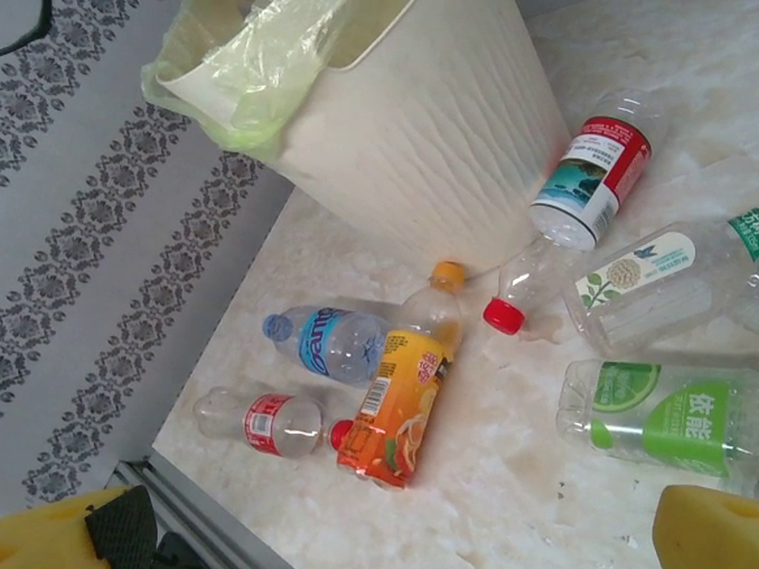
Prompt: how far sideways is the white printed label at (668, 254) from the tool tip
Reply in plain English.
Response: 17.5 centimeters right, more or less.

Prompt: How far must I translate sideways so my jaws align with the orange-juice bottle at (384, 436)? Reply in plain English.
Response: Looks like 1.3 centimeters left.

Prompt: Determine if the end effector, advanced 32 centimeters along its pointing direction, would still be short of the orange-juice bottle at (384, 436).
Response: No.

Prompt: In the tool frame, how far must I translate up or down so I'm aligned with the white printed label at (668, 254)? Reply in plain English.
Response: The gripper should go 3.5 centimeters down.

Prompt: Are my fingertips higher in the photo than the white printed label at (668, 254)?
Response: No.

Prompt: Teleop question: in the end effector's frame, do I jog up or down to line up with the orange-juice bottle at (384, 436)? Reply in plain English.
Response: You'd move down.

